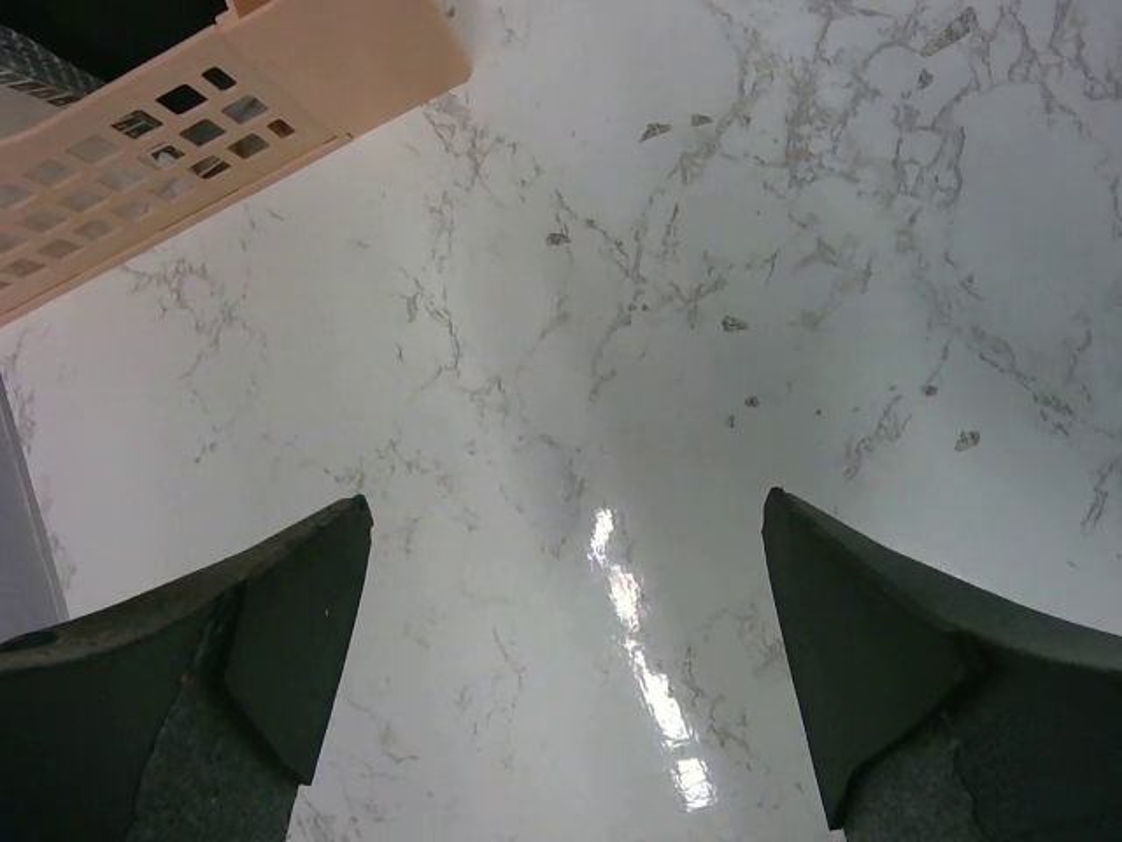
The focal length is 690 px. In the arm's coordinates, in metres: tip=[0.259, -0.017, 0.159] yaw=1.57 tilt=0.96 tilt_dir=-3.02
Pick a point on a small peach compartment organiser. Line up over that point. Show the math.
Small peach compartment organiser: pixel (286, 79)
Spot straight below the gripper: (631, 491)
Offset right in the picture ≈ -0.125 m
Offset up in the picture ≈ 0.163 m
Picture right, in the arm's axes = (cos(yaw), sin(yaw)) = (cos(1.57), sin(1.57)) = (0.001, 1.000)
Picture up, in the arm's axes = (-sin(yaw), cos(yaw)) = (-1.000, 0.001)
Move = offset right * picture right + offset up * picture up = -0.125 * (0.001, 1.000) + 0.163 * (-1.000, 0.001) = (-0.163, -0.125) m
Target = tip + move = (0.259, -0.017) + (-0.163, -0.125) = (0.096, -0.142) m
Length of the move = sqrt((-0.163)^2 + (-0.125)^2) = 0.205 m
Already lined up (within 0.02 m)? 0.205 >= 0.02, so no
